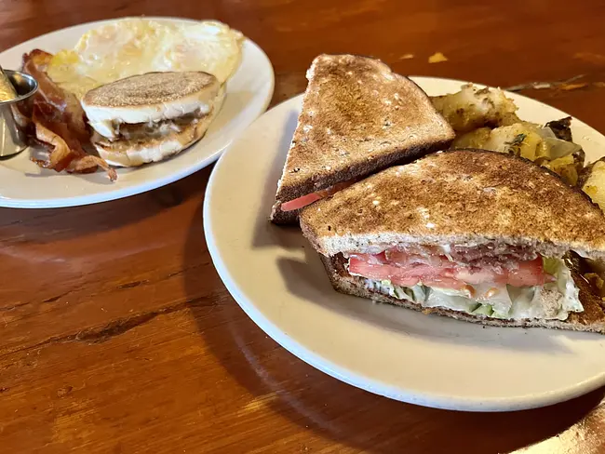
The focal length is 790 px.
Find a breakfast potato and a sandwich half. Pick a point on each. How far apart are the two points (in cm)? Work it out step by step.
Breakfast potato: pixel (476, 109), depth ≈ 40.9 cm
Sandwich half: pixel (353, 129), depth ≈ 40.4 cm
Offset in the image plane ≈ 6.5 cm
Depth offset = 40.9 - 40.4 = 0.5 cm
Distance = sqrt(offset in the image plane^2 + depth offset^2) = sqrt(6.5^2 + 0.5^2) = 6.5 cm
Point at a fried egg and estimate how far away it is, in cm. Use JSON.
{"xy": [145, 53], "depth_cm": 51.3}
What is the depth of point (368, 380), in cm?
30.3
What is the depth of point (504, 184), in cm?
35.2
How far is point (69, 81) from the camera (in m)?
0.492
